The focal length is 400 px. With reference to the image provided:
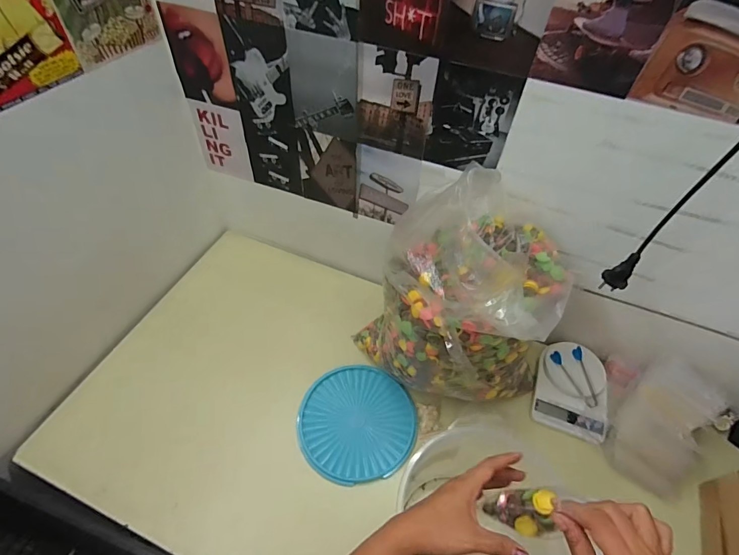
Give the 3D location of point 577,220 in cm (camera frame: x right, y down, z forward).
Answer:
(32.8, -8.9, 62.4)

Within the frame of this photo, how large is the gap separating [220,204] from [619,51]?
827 millimetres

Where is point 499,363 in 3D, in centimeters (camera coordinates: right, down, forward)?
(20.0, 13.2, 61.0)

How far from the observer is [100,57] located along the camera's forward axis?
1.923ft

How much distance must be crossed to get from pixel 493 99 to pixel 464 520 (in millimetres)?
515

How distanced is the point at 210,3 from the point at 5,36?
262 millimetres

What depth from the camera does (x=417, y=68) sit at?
553 millimetres

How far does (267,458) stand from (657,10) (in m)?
0.87

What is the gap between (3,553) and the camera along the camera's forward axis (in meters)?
0.68

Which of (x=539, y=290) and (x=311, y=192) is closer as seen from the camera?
(x=539, y=290)

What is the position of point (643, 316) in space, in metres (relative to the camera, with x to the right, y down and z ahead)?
(0.507, 0.071, 0.734)

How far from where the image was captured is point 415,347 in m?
0.60

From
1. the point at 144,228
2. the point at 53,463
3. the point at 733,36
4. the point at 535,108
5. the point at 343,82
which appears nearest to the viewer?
the point at 733,36

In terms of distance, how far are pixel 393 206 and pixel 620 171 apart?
365 mm

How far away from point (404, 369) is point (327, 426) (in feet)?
0.63

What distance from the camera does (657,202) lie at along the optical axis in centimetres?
55.3

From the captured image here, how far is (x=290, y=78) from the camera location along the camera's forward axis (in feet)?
2.10

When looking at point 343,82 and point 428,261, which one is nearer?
point 428,261

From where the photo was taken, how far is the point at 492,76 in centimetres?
52.1

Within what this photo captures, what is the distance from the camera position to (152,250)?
88.9cm

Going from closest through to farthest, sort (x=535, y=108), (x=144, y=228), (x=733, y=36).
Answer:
(x=733, y=36)
(x=535, y=108)
(x=144, y=228)

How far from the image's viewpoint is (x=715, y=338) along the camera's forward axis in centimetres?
66.0

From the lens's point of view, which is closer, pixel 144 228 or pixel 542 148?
pixel 542 148
